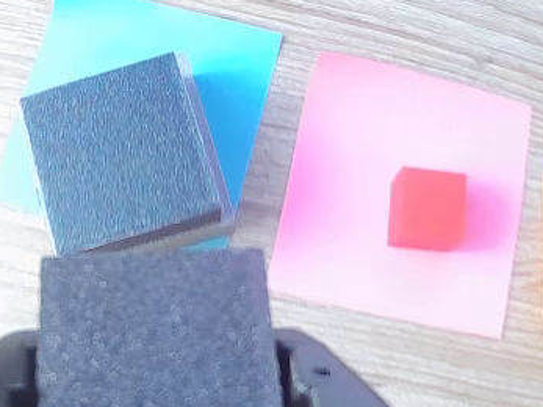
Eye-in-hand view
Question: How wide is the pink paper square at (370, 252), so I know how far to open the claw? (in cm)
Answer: 13.0 cm

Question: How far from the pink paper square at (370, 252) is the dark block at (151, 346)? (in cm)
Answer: 21.9 cm

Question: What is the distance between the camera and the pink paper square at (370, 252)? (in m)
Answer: 0.301 m

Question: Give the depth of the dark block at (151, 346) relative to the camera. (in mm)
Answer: 110 mm

